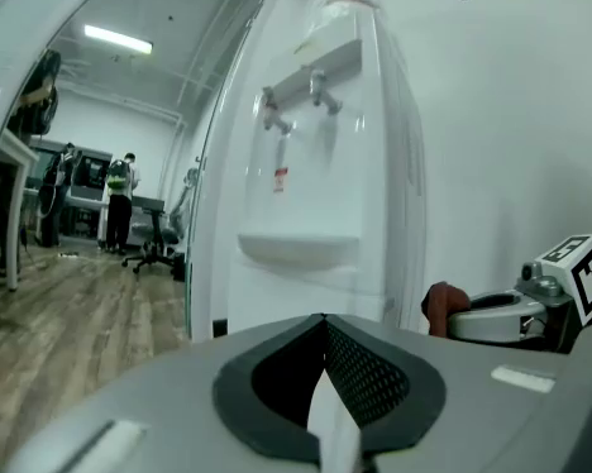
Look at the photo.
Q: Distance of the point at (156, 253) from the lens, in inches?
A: around 78.8 inches
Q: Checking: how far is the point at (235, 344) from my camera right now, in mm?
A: around 74 millimetres
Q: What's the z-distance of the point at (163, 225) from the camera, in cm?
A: around 198.7 centimetres
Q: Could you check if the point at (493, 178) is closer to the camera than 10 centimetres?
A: nope
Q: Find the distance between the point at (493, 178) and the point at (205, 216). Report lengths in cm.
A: around 90.7 centimetres
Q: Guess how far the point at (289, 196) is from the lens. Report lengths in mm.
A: around 326 millimetres
